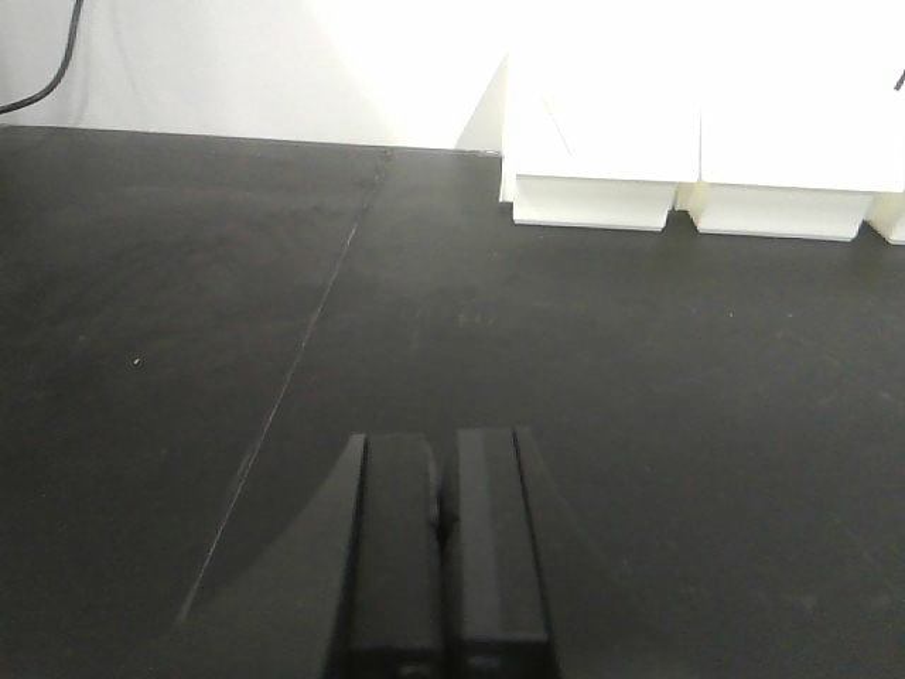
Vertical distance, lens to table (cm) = 25
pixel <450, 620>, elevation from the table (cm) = 18
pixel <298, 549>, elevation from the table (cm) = 18
